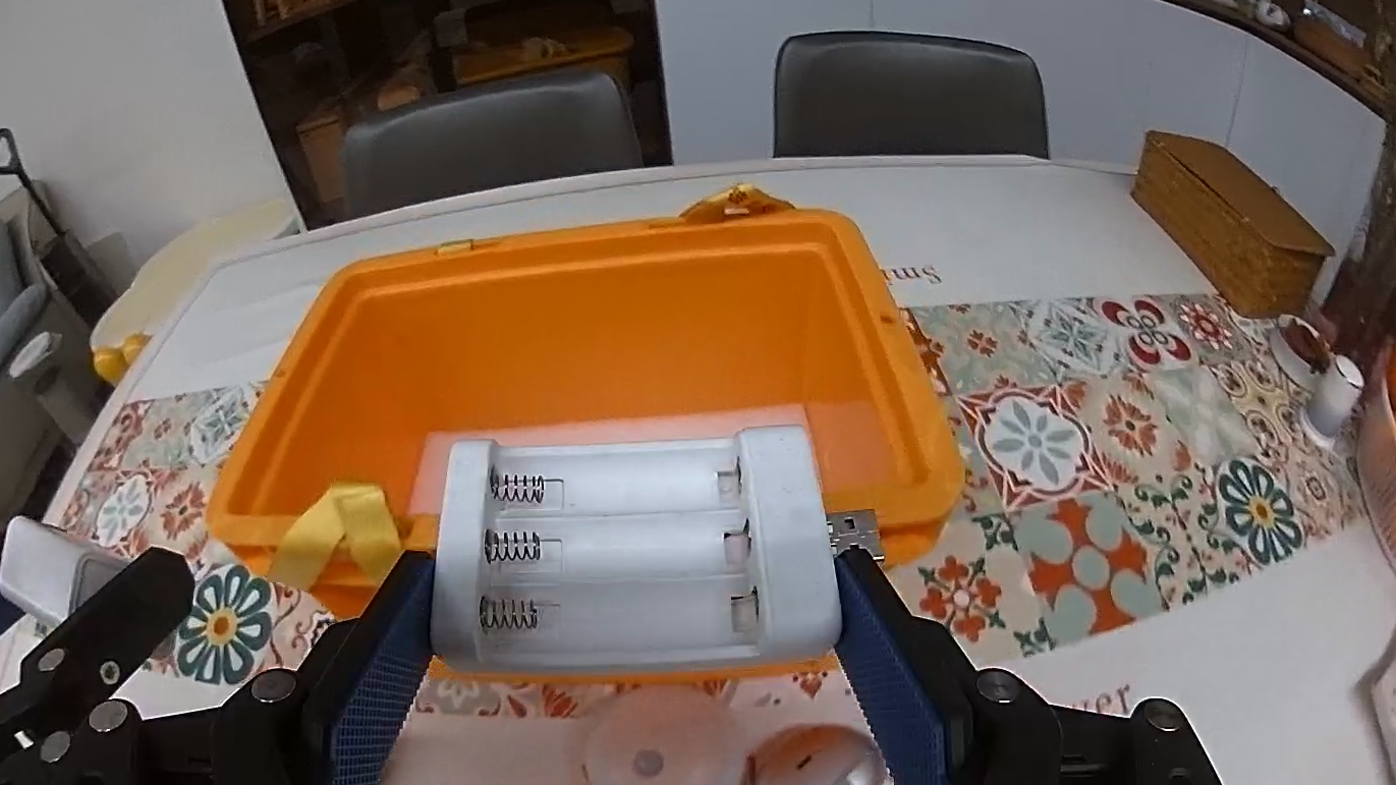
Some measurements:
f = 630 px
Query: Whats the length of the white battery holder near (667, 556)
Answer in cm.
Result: 7.2 centimetres
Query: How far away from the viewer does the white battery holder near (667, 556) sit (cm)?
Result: 11.7 centimetres
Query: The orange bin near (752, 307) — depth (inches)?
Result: 13.5 inches
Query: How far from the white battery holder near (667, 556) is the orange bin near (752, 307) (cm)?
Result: 24.6 centimetres
